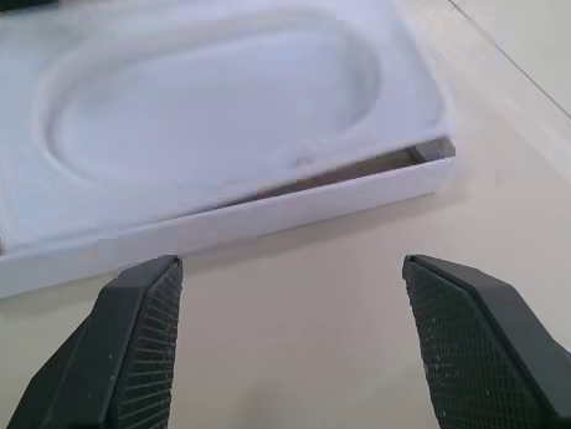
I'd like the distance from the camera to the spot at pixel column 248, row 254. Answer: 18.0 cm
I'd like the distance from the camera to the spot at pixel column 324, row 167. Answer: 17.8 cm
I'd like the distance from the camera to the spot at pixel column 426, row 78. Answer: 21.0 cm
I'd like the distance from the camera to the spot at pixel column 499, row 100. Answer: 26.1 cm
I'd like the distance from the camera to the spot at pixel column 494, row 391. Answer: 6.7 cm
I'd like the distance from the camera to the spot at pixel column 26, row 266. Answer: 14.4 cm
